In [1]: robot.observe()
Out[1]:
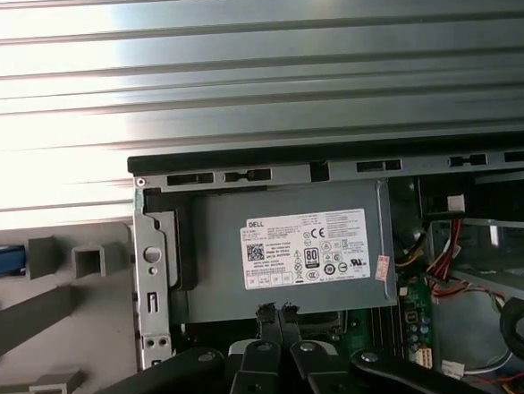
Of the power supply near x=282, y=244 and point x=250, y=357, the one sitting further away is the power supply near x=282, y=244.
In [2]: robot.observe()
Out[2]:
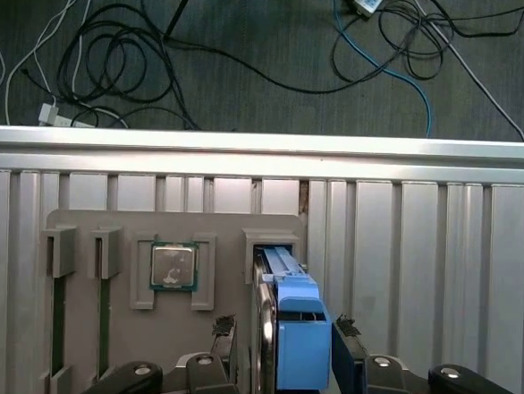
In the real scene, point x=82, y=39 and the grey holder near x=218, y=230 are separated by 1.106 m, point to point.
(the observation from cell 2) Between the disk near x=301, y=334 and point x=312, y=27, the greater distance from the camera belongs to point x=312, y=27.
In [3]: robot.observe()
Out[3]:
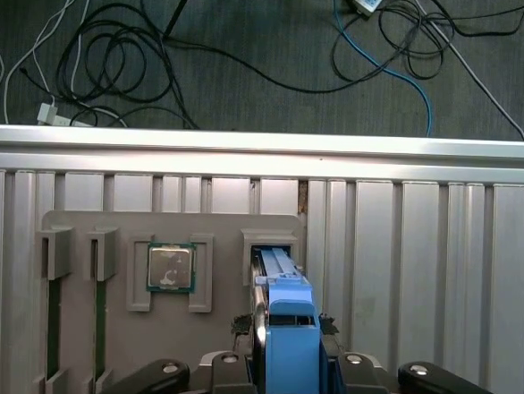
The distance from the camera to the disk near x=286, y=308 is 0.129 m.
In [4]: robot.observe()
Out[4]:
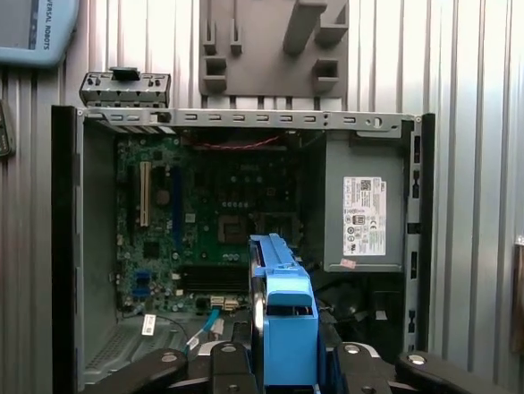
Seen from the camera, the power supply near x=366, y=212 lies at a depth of 0.350 m.
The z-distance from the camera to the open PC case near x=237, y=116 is 0.326 m.
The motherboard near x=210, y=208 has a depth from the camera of 0.482 m.
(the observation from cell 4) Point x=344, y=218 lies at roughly 0.349 m from the camera.
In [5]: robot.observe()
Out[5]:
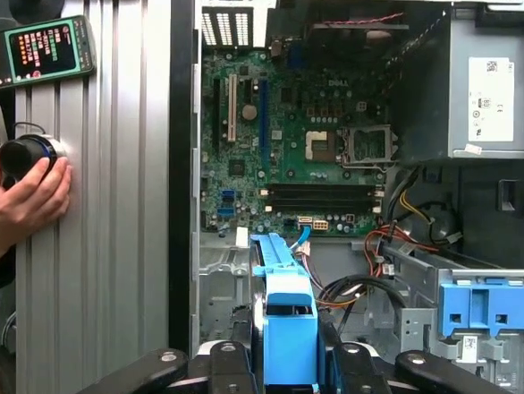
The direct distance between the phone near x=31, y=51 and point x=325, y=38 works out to 0.389 m.
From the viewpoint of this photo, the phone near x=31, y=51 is 0.464 m away.
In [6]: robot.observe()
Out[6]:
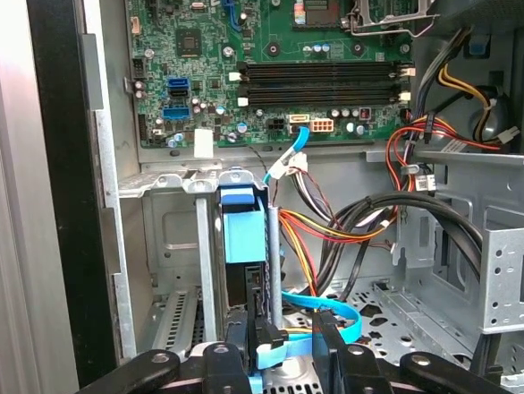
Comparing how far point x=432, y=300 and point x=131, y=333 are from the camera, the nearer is point x=131, y=333.
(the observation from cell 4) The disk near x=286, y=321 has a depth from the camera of 0.136 m.
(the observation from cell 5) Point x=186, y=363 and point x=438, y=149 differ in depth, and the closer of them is point x=186, y=363.
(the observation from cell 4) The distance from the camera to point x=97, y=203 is 0.408 m.
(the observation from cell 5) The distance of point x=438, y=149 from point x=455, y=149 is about 0.020 m.
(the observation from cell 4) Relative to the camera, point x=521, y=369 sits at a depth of 0.532 m.
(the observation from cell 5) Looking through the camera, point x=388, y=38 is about 0.369 m away.
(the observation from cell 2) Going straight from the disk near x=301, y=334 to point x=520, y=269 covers 0.269 m.
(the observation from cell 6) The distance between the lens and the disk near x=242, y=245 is 0.184 m.
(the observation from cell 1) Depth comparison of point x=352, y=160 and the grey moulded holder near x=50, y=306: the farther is the grey moulded holder near x=50, y=306.
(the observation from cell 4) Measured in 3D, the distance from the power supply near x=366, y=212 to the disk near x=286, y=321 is 0.236 m.
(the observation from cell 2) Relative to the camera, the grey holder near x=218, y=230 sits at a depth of 0.284 m.
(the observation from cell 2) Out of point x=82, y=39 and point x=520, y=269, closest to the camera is point x=520, y=269.
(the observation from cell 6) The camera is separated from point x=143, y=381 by 0.089 m.
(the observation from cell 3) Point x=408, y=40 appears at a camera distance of 1.141 m.
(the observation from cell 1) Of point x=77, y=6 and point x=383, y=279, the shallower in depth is point x=383, y=279.
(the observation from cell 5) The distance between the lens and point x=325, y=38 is 0.362 m.
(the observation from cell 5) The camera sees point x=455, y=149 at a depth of 0.334 m.
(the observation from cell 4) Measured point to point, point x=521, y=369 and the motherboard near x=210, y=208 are 0.519 m apart.
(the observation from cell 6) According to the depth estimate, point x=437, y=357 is 0.106 m from the camera.
